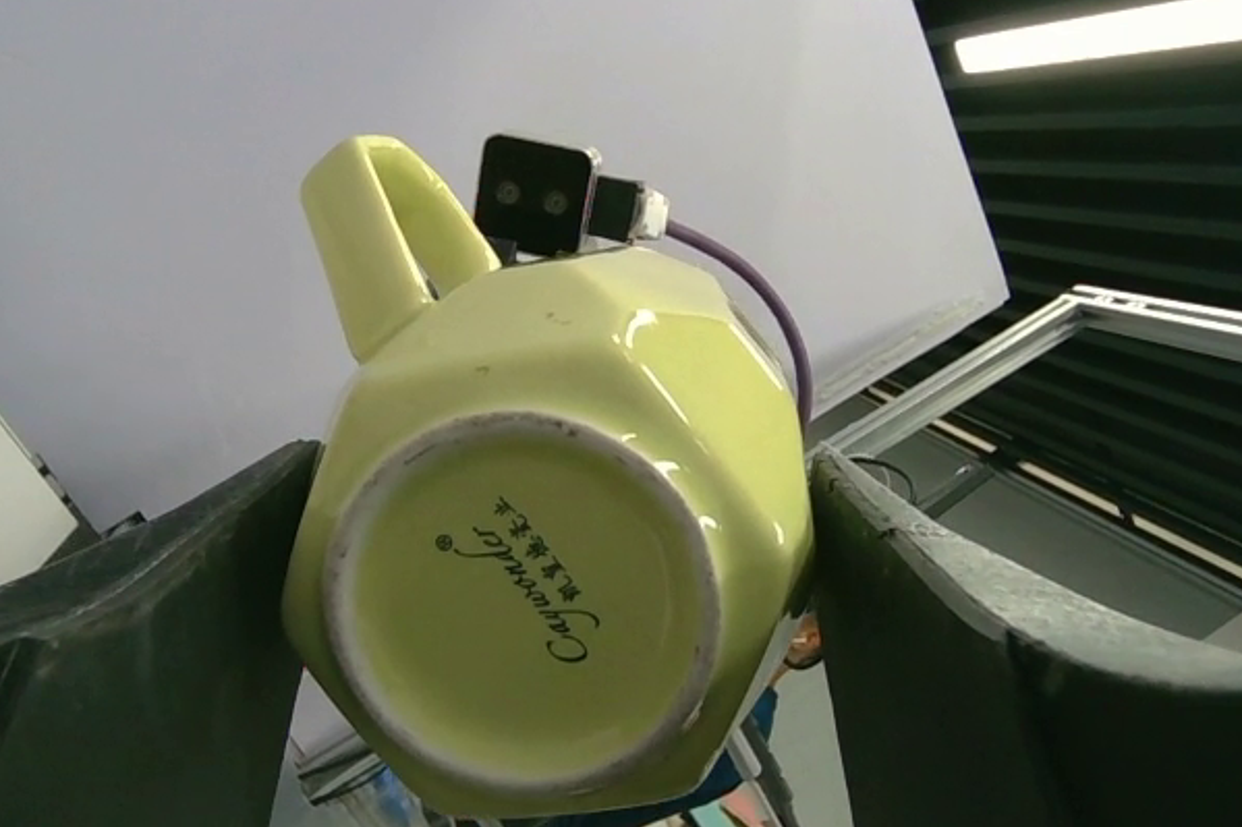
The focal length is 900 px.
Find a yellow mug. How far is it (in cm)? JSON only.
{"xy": [552, 546], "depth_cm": 10.1}
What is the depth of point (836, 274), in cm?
98.2
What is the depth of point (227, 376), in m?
0.786
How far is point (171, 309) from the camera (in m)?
0.761
